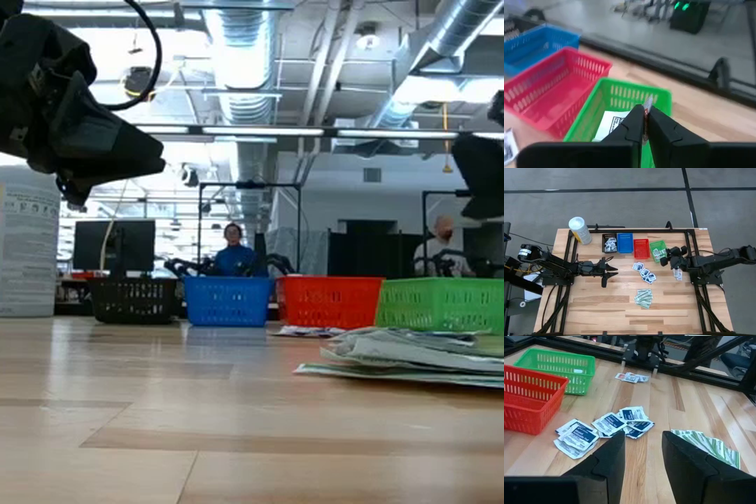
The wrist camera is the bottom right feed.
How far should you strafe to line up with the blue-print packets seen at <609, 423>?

left by 4.5cm

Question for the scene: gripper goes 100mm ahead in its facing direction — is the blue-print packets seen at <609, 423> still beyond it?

yes

